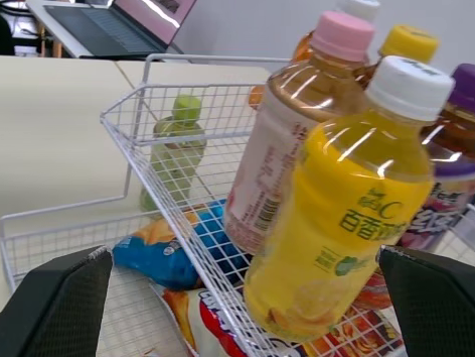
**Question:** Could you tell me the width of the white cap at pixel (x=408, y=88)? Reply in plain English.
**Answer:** That'd be about 3 centimeters.

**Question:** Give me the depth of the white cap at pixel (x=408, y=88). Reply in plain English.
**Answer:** That's 15 centimeters.

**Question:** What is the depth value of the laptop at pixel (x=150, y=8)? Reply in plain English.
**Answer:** Roughly 104 centimeters.

